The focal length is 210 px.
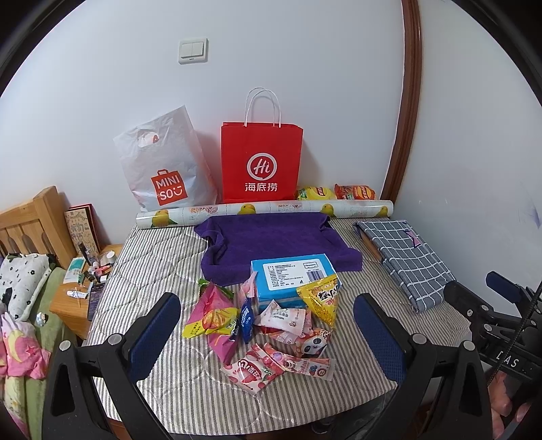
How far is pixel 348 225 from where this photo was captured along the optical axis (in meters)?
0.639

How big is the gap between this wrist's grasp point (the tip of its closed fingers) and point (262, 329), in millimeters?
212

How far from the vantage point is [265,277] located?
363 millimetres

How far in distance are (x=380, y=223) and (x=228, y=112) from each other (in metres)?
0.596

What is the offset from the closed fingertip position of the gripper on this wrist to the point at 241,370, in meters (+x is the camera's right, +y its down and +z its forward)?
(-0.037, 0.163, 0.127)

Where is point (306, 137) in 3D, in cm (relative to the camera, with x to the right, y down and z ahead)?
(13.4, -33.8, 64.9)

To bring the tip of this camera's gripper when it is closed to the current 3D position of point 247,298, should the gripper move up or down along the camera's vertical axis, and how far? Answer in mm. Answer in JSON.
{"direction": "down", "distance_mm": 67}

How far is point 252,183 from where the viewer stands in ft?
1.960

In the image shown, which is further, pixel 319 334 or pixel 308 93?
pixel 308 93

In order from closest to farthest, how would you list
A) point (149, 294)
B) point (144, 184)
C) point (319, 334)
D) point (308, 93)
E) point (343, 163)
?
point (319, 334), point (149, 294), point (144, 184), point (308, 93), point (343, 163)

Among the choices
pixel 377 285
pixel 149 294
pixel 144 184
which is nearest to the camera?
pixel 149 294

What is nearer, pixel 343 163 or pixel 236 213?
pixel 236 213

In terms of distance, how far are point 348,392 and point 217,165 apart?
703mm

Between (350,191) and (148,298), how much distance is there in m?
0.736

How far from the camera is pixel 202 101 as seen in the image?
0.519 metres

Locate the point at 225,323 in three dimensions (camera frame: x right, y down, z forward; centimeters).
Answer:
(-6.1, 12.8, 28.2)

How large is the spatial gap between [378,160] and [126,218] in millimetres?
1059

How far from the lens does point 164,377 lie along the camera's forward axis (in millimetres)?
239

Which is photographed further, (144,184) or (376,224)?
(376,224)

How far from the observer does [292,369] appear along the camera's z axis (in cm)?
26.1

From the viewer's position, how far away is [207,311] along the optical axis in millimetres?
292

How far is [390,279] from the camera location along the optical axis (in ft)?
1.472

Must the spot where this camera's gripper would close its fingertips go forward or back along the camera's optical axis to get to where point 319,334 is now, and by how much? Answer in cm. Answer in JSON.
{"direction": "forward", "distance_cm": 15.8}

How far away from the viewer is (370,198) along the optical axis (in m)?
0.734

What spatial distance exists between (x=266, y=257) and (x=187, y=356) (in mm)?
284

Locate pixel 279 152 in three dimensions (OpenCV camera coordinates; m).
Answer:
(0.036, -0.234, 0.551)

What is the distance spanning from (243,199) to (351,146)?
458mm
